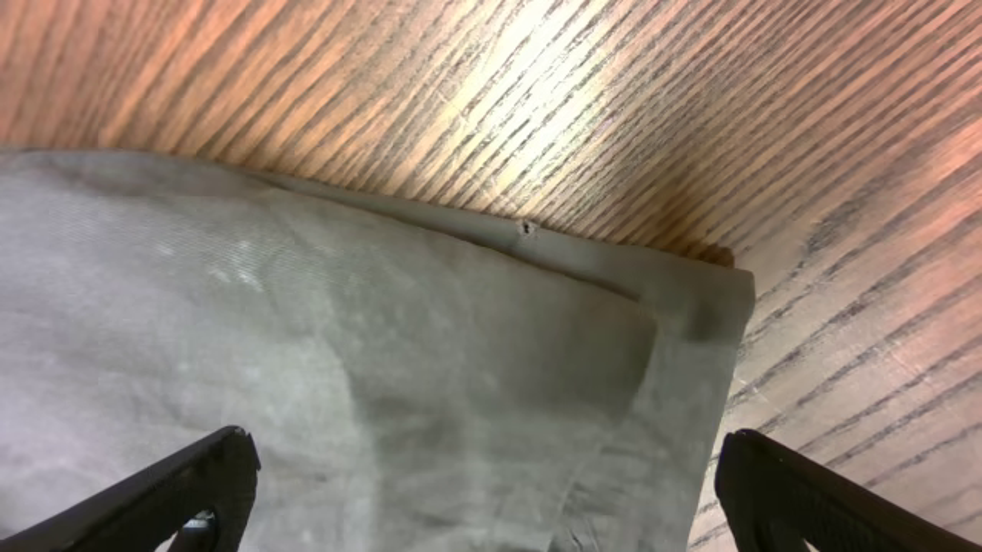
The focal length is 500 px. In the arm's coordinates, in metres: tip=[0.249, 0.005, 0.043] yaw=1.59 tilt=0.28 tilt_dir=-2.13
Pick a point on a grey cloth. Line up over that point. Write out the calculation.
Grey cloth: pixel (465, 362)
Going straight down, the gripper lands at: (528, 349)
Error right in the picture ≈ -0.018 m
Error up in the picture ≈ -0.006 m
Picture right, in the arm's axes = (cos(yaw), sin(yaw)) = (cos(1.59), sin(1.59)) = (-0.019, 1.000)
Picture up, in the arm's axes = (-sin(yaw), cos(yaw)) = (-1.000, -0.019)
Move = error right × picture right + error up × picture up = -0.018 × (-0.019, 1.000) + (-0.006) × (-1.000, -0.019) = (0.006, -0.018) m
Goal = tip + move = (0.249, 0.005) + (0.006, -0.018) = (0.255, -0.013) m
Length of the move = √(0.006² + (-0.018)²) = 0.019 m
Lined up to begin with (within 0.02 m)? 0.019 < 0.02, so yes
